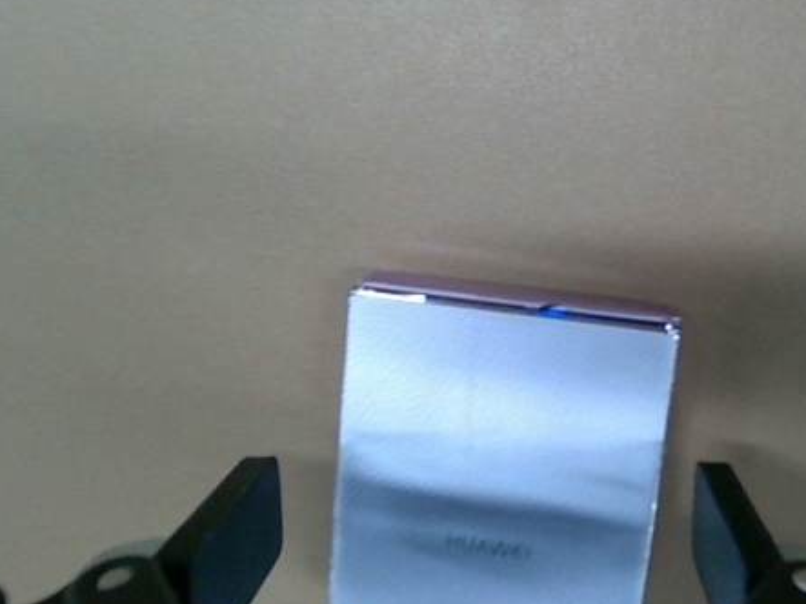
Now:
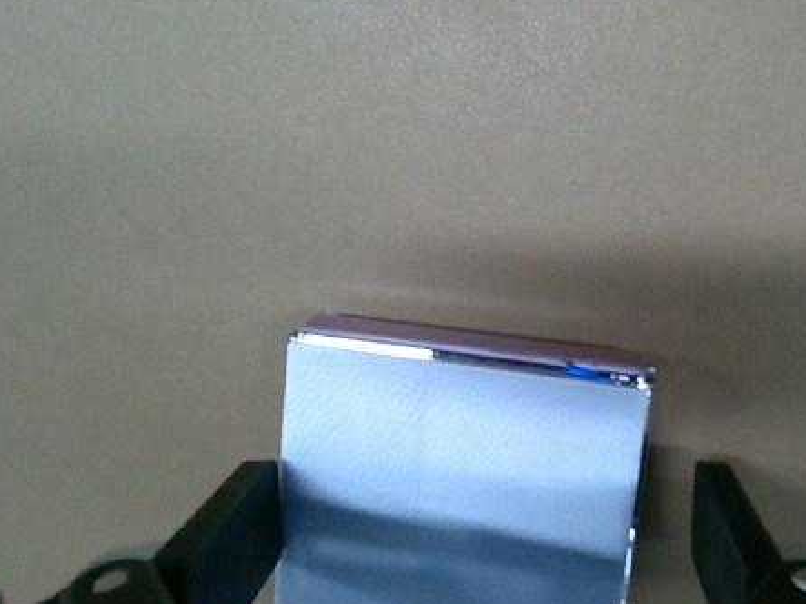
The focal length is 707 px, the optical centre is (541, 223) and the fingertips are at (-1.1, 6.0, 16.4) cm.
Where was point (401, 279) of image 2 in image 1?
[448, 240]
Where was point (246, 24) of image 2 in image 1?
[310, 6]
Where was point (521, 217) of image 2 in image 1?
[559, 184]
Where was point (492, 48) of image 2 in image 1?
[535, 30]
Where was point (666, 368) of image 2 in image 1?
[688, 338]
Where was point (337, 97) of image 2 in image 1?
[393, 73]
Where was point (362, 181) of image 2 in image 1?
[415, 150]
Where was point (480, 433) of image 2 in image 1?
[525, 377]
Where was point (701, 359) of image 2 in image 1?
[716, 344]
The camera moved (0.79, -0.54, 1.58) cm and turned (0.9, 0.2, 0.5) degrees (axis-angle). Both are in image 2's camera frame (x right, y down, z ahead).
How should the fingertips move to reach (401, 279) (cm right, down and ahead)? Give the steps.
In image 1: (448, 240)
Lens distortion: small
Corrected for the turn = (448, 240) rotated by (-0.9, -0.2, -0.5) degrees = (446, 252)
Shift in x = 446 - 401 = 45 px
Pixels from centre = 446 - 541 = -95 px
Depth = (focal length × move right - pixels from centre × move ahead) / shift = (707 × 0.79 - (-95) × 1.58) / 45 = (558.53 - (-150.1)) / 45 = 708.63 / 45 = 15.7 cm
Right of the camera = (x - centre x) × depth / focal length = (401 - 541) × 15.7 / 707 = -3.1 cm
Down from the camera = (y - centre y) × depth / focal length = (279 - 223) × 15.7 / 707 = 1.2 cm
From the fingertips = (right, down, depth) - fingertips = (-3.1, 1.2, 15.7) - (-1.1, 6.0, 16.4) = (-2.0, -4.8, -0.7) cm
Would closing now pinch that exact spot? no
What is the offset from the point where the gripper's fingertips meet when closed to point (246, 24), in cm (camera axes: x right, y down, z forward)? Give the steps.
In image 1: (310, 6)
Lens distortion: small
Corrected for the turn = (310, 6) rotated by (-0.9, -0.2, -0.5) degrees = (307, 20)
Shift in x = 307 - 246 = 61 px
Pixels from centre = 307 - 541 = -234 px
Depth = (focal length × move right - pixels from centre × move ahead) / shift = (707 × 0.79 - (-234) × 1.58) / 61 = (558.53 - (-369.72)) / 61 = 928.25 / 61 = 15.2 cm
Right of the camera = (x - centre x) × depth / focal length = (246 - 541) × 15.2 / 707 = -6.3 cm
Down from the camera = (y - centre y) × depth / focal length = (24 - 223) × 15.2 / 707 = -4.3 cm
From the fingertips = (right, down, depth) - fingertips = (-6.3, -4.3, 15.2) - (-1.1, 6.0, 16.4) = (-5.2, -10.3, -1.2) cm
Would closing now pinch that exact spot? no
